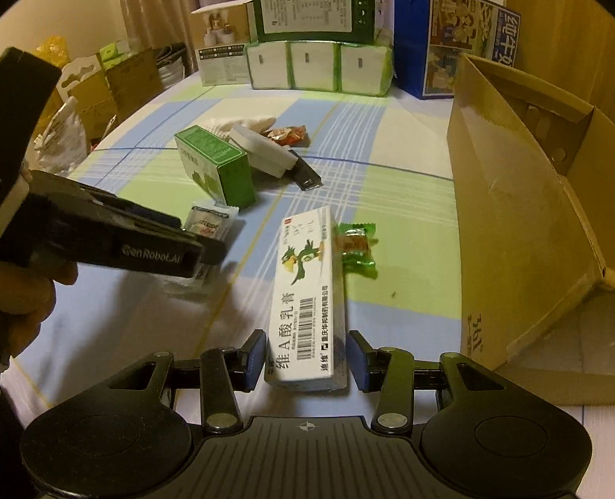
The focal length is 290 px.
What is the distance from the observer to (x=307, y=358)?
5.33 inches

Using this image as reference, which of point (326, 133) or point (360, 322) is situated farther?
point (326, 133)

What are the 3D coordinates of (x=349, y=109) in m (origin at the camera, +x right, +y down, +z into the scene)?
(0.065, -0.216, 0.408)

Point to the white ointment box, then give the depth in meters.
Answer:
[307,305], 0.159 meters

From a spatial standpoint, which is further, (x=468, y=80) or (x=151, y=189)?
(x=151, y=189)

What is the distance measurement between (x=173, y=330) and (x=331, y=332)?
0.12 metres

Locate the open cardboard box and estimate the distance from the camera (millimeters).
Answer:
[517, 216], 117 millimeters

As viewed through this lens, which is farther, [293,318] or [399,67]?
[399,67]

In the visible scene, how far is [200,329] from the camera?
7.51 inches

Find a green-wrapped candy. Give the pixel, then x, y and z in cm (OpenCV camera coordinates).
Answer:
(356, 246), at (3.6, -0.2, 21.3)

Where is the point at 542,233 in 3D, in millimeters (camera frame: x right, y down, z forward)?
(96, -8, 91)

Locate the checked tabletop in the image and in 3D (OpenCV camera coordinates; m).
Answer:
[404,200], at (0.094, -0.048, 0.269)

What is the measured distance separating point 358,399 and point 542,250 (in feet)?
0.42

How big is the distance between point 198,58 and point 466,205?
581 millimetres

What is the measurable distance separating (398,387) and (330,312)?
0.08 m

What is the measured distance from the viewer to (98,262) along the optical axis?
0.10m

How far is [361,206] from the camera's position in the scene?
10.47 inches

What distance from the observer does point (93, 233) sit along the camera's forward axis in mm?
93

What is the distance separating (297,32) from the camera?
0.39 meters

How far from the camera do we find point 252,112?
417 millimetres

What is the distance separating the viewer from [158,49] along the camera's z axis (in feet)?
3.75
